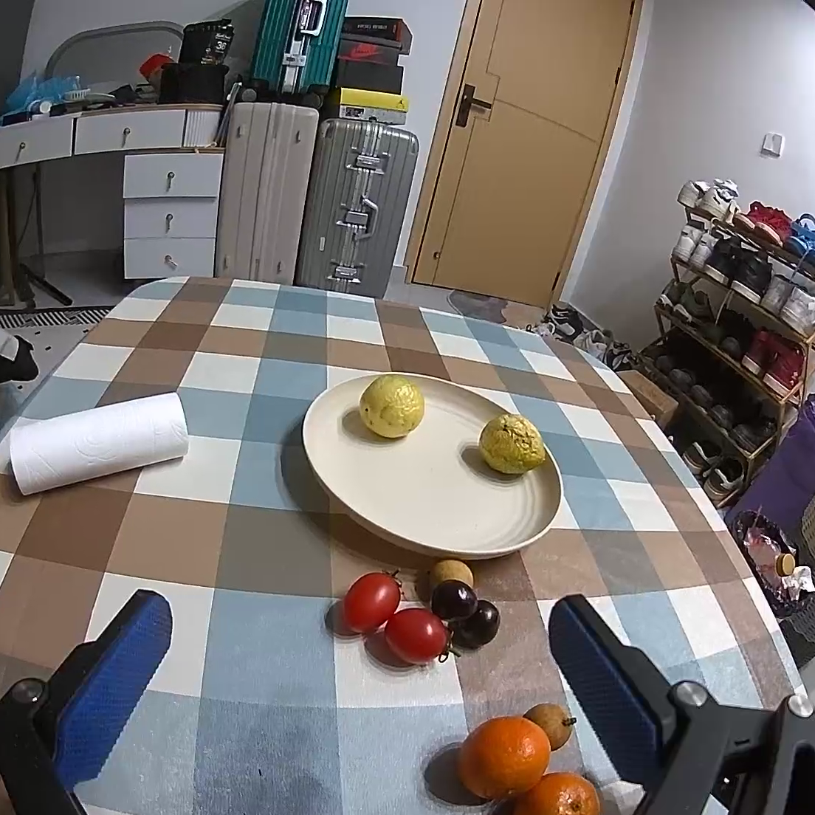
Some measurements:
If you pan a magnifier downward starting at the photo's top edge, which of the small tan round fruit seen at [549, 717] or the white roll does it pass over first?
The white roll.
Copying the photo's arrangement of the white roll and the smooth yellow-green fruit seen at [393, 401] onto a shelf, which side would the smooth yellow-green fruit seen at [393, 401] occupy, left or right?
Right.
For an observer way out past the smooth yellow-green fruit seen at [393, 401] and the small tan round fruit seen at [549, 717], facing the camera, which would be the background object, the smooth yellow-green fruit seen at [393, 401] or the small tan round fruit seen at [549, 717]?
The small tan round fruit.
Suppose a coordinate system puts the white roll at a higher x than the small tan round fruit seen at [549, 717]. Toward which image side, left or right, does x increase?
Left.
